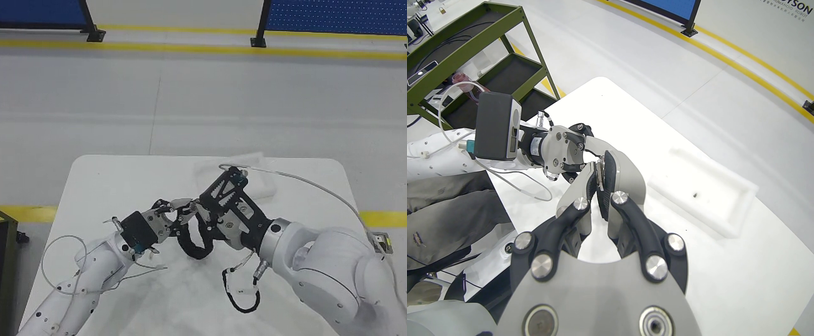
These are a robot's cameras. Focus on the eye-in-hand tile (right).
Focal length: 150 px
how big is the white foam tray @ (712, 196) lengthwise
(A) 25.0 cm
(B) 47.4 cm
A
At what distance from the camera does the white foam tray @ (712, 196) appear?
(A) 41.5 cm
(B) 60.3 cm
A
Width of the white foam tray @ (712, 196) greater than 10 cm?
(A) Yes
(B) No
A
